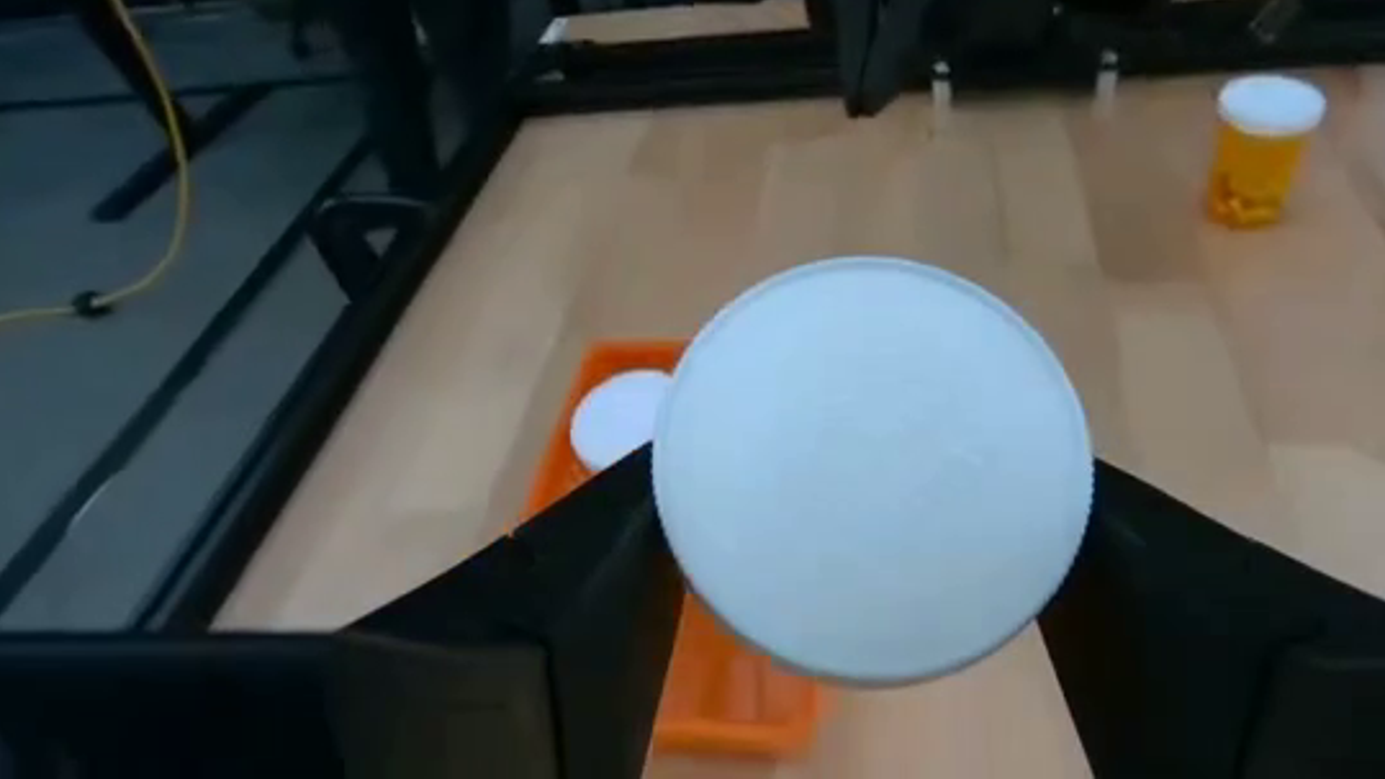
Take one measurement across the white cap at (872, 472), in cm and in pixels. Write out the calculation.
Real span ≈ 4.7 cm
Endpoints: (807, 669), (939, 271)
Span in the image = √((939 - 807)² + (669 - 271)²) = 419 px
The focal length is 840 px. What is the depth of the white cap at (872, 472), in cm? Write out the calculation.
Distance from the camera = focal length × real span / span in the image = 840 × 4.7 / 419 = 9.4 cm
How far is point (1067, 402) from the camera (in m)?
0.093
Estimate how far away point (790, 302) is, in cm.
10.0
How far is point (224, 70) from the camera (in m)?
2.904
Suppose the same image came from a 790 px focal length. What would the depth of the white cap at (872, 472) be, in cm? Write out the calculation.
Distance from the camera = focal length × real span / span in the image = 790 × 4.7 / 419 = 8.9 cm
